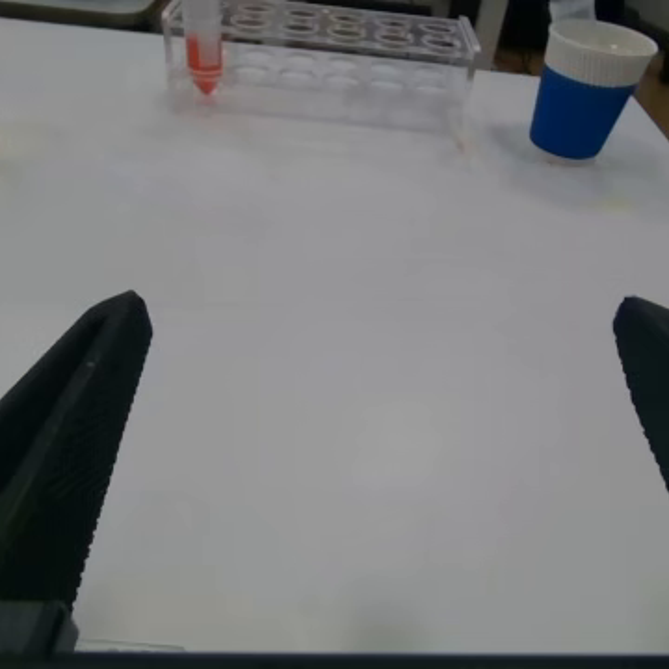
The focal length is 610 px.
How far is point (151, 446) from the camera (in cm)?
26.5
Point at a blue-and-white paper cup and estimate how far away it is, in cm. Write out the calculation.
Location: (599, 54)
Edges: (545, 65), (621, 109)
Size in the image = sqrt((621 - 545)^2 + (109 - 65)^2) = 88 px
Physical size ≈ 6.5 cm
Depth = focal length * physical size / size in the image = 610 * 6.5 / 88 = 45.1 cm
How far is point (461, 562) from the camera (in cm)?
24.1
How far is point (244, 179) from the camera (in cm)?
42.9
